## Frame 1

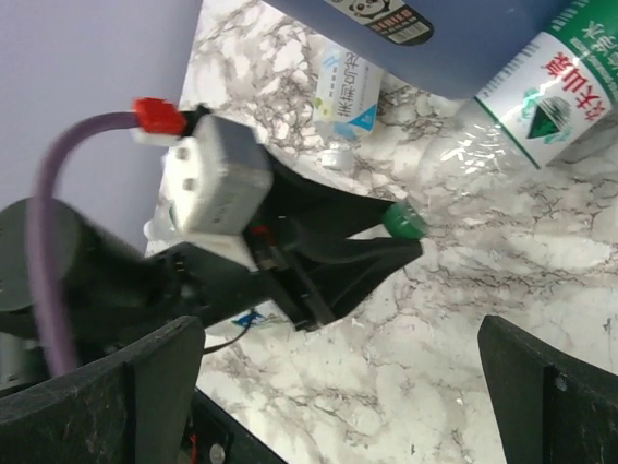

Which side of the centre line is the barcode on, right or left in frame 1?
Right.
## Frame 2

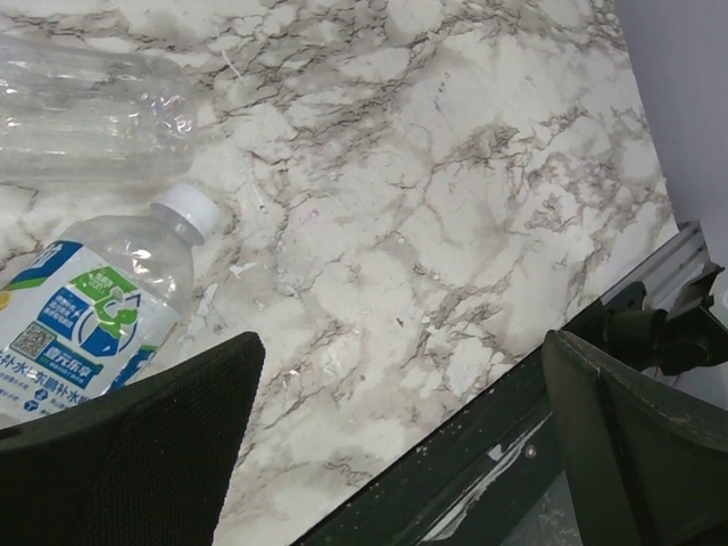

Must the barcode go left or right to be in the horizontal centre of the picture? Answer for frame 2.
Right.
